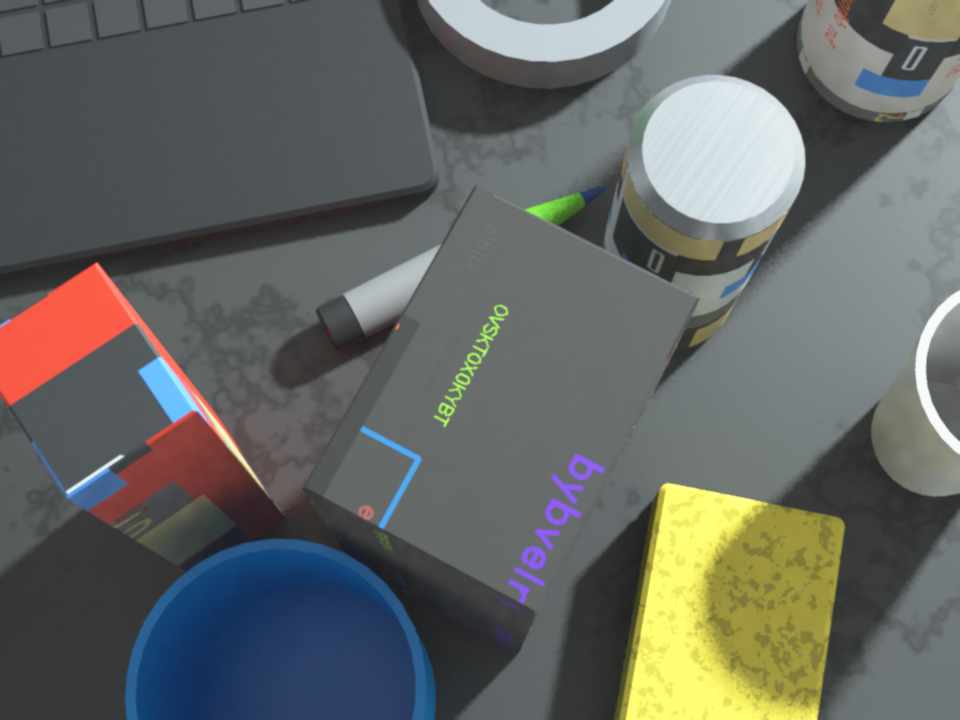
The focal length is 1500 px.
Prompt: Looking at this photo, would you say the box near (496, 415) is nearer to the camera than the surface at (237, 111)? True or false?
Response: True.

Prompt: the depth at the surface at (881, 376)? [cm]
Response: About 56 cm.

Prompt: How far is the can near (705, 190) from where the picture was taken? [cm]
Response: About 44 cm.

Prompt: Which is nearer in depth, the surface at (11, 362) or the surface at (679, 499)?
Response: The surface at (11, 362).

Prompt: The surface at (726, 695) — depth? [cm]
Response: About 50 cm.

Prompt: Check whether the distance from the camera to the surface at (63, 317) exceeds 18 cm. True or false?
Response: True.

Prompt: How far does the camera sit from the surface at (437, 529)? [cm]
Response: About 38 cm.

